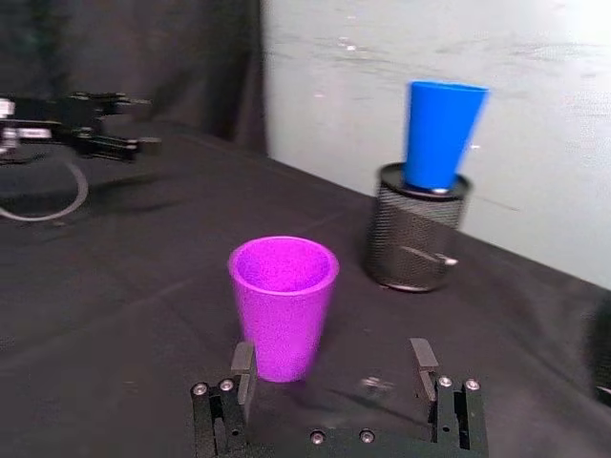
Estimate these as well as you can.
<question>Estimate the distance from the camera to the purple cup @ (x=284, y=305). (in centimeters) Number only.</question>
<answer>20.5</answer>
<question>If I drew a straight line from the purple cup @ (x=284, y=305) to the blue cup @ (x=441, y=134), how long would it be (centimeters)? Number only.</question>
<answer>18.7</answer>
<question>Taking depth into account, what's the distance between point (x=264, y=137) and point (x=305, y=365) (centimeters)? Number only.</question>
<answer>83.4</answer>
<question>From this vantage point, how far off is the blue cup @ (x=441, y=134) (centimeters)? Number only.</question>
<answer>29.2</answer>
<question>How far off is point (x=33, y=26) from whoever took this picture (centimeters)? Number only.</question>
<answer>67.7</answer>
